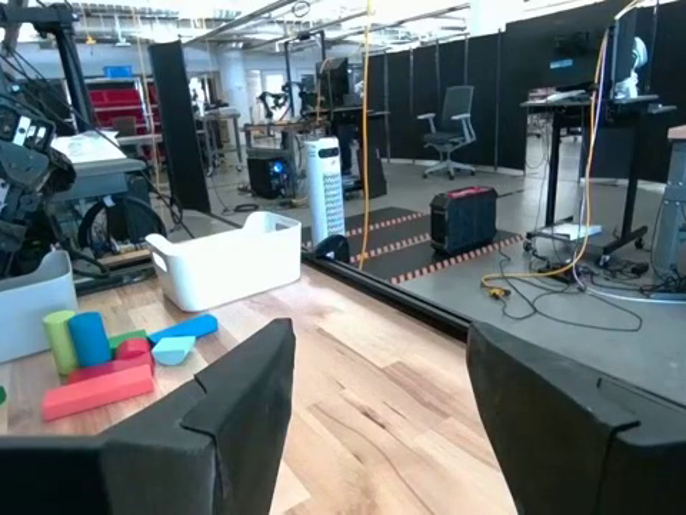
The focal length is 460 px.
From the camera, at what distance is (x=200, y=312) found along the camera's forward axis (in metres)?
0.602

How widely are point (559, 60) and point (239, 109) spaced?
350.4cm

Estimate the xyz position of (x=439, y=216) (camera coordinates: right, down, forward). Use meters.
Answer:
(0.718, -0.302, 3.464)

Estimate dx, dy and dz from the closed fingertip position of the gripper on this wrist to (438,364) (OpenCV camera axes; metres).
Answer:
(0.083, 0.085, 0.342)

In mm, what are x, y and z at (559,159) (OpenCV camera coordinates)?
(1627, -735, 3486)

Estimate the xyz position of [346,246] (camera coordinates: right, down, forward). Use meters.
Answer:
(0.006, -0.018, 0.777)

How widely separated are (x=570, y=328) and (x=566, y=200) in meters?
1.550

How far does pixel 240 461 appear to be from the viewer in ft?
0.243

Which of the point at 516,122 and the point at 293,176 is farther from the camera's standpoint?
the point at 293,176

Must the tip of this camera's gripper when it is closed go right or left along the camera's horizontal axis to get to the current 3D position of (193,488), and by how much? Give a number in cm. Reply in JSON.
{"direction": "left", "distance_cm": 2.8}

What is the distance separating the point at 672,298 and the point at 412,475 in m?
2.844

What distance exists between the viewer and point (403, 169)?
19.495ft

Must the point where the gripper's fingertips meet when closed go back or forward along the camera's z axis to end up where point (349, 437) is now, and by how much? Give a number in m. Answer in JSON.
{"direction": "forward", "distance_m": 0.249}

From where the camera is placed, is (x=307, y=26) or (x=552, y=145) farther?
(x=307, y=26)

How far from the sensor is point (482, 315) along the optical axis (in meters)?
2.538

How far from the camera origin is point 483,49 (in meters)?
4.785

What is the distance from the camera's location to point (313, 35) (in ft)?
16.651

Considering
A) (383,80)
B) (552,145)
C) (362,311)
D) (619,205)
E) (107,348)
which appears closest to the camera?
(107,348)

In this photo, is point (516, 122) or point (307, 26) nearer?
point (516, 122)

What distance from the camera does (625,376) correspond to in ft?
6.227

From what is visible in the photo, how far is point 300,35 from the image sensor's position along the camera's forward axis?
5.079m

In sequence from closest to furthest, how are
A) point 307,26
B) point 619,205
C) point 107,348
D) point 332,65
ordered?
point 107,348 < point 619,205 < point 332,65 < point 307,26

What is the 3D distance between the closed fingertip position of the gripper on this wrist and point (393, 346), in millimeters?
388

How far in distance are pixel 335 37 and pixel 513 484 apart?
18.814 feet

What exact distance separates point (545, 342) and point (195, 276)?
6.656 ft

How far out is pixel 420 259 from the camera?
343.3cm

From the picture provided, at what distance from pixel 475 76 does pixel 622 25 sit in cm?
264.6
